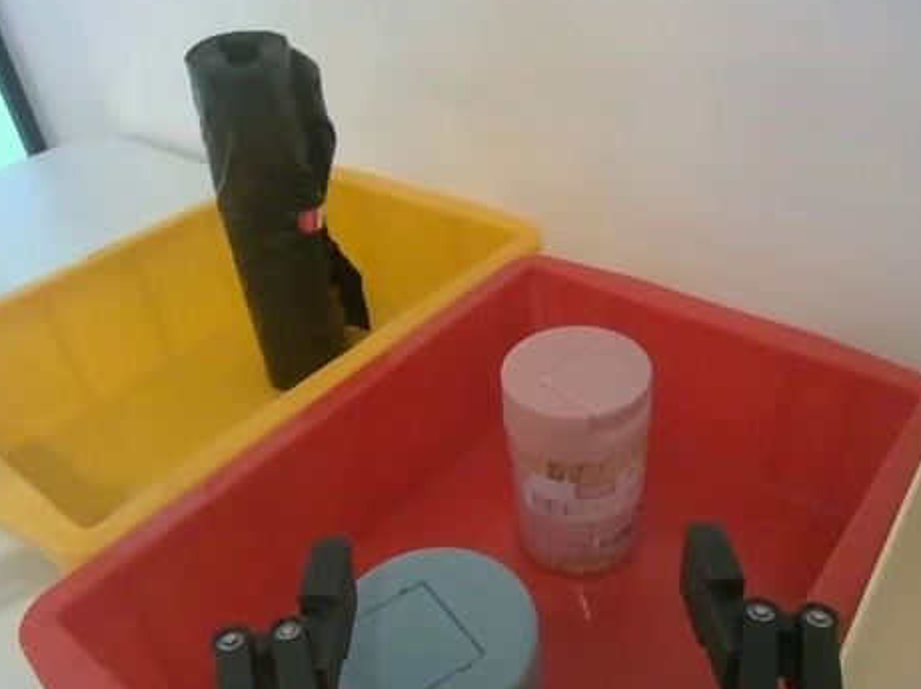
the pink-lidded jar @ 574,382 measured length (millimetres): 88
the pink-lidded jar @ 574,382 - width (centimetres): 4
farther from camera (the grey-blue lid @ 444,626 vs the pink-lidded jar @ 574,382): pink-lidded jar
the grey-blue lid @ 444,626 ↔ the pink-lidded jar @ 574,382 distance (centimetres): 10
